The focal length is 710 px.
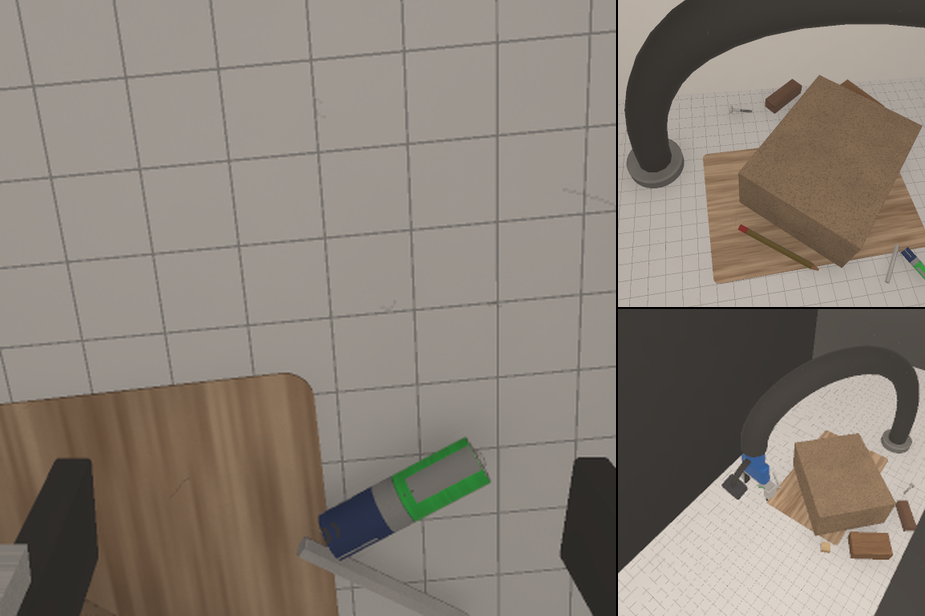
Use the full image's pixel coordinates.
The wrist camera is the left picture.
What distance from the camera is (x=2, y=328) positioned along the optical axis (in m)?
0.20

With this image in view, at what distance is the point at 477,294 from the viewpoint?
0.656 feet

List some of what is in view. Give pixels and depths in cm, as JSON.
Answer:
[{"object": "battery", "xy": [404, 499], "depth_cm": 20.7}]

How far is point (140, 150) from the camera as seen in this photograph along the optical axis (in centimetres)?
18.0

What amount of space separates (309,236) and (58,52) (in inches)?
3.13

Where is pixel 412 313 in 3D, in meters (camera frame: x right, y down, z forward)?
(0.030, 0.001, 0.201)

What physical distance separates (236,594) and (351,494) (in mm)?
51

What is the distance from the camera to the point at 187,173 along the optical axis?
18.3cm

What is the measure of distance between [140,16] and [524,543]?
19.3 centimetres

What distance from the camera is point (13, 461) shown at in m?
0.21

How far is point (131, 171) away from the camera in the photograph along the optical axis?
18.2 cm

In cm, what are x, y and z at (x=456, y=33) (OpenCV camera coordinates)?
(3.7, -6.9, 17.3)

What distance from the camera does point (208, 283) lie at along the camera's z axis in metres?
0.20

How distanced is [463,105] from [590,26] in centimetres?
3.6

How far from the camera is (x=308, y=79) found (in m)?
0.18
